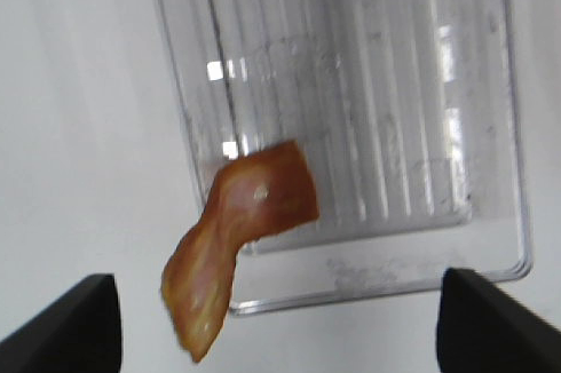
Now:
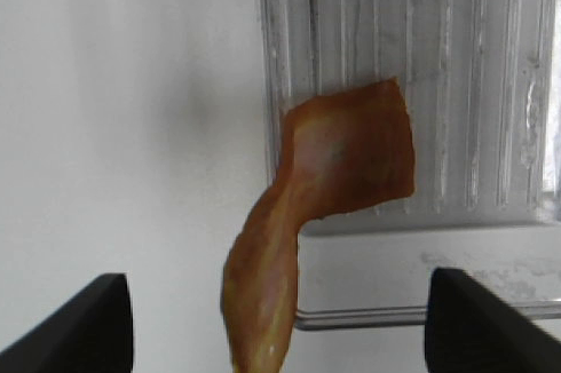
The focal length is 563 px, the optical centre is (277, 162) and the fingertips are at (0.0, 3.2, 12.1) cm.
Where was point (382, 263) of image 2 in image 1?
[301, 268]
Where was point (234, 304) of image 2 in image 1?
[170, 297]
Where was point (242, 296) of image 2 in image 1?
[176, 293]
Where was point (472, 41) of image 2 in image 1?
[345, 111]
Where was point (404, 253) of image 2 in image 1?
[316, 260]
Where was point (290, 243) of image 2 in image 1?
[220, 258]
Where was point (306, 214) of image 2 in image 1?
[242, 239]
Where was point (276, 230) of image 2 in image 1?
[203, 250]
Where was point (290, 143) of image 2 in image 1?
[216, 192]
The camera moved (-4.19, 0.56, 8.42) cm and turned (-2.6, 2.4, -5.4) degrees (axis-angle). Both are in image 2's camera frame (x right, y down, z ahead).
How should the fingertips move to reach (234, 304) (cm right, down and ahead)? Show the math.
In image 1: (170, 297)
Lens distortion: small
Corrected for the turn = (170, 297) rotated by (2.6, -2.4, 5.4) degrees = (135, 260)
Shift in x = 135 - 234 = -99 px
Pixels from centre = 135 - 277 = -142 px
Depth = (focal length * move right - pixels from centre * move ahead) / shift = (563 * (-4.19) - (-142) * 8.42) / (-99) = (-2358.97 - (-1195.64)) / (-99) = -1163.33 / (-99) = 11.8 cm
Right of the camera = (x - centre x) * depth / focal length = (234 - 277) * 11.8 / 563 = -0.9 cm
Down from the camera = (y - centre y) * depth / focal length = (304 - 162) * 11.8 / 563 = 3.0 cm
Offset = (right, down, depth) - fingertips = (-0.9, 3.0, 11.8) - (0.0, 3.2, 12.1) = (-0.9, -0.2, -0.3) cm
Would the fingertips close on that exact spot? yes
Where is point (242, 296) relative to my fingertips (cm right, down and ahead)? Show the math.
In image 1: (176, 293)
Lens distortion: small
Corrected for the turn = (176, 293) rotated by (2.6, -2.4, 5.4) degrees = (142, 256)
Shift in x = 142 - 242 = -100 px
Pixels from centre = 142 - 277 = -135 px
Depth = (focal length * move right - pixels from centre * move ahead) / shift = (563 * (-4.19) - (-135) * 8.42) / (-100) = (-2358.97 - (-1136.7)) / (-100) = -1222.27 / (-100) = 12.2 cm
Right of the camera = (x - centre x) * depth / focal length = (242 - 277) * 12.2 / 563 = -0.8 cm
Down from the camera = (y - centre y) * depth / focal length = (296 - 162) * 12.2 / 563 = 2.9 cm
Offset = (right, down, depth) - fingertips = (-0.8, 2.9, 12.2) - (0.0, 3.2, 12.1) = (-0.8, -0.3, 0.1) cm
Would the fingertips close on that exact spot? yes
